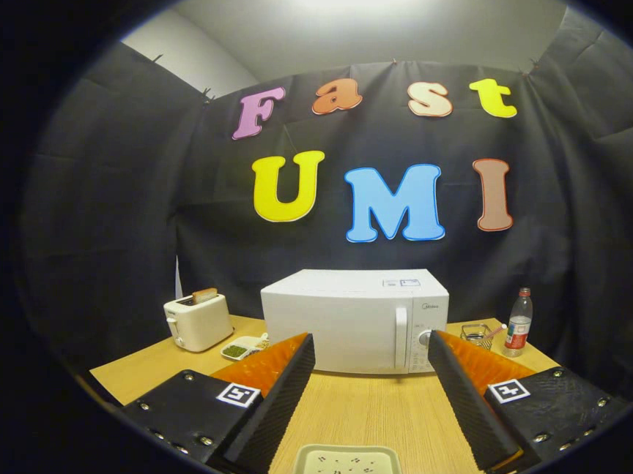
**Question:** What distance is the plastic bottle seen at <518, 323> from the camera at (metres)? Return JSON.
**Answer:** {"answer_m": 0.377}

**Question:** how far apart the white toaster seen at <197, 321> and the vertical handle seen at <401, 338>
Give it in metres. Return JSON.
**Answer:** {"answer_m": 0.555}

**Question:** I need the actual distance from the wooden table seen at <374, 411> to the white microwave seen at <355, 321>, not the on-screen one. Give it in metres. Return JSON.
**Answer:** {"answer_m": 0.221}

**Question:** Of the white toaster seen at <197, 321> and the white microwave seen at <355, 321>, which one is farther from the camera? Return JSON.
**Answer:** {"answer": "white toaster"}

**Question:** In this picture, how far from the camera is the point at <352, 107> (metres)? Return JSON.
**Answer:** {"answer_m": 0.853}

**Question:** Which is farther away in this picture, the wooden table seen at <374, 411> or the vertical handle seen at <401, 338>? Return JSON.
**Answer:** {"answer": "vertical handle"}

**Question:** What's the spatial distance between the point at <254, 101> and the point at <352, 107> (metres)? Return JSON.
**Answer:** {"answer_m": 0.531}

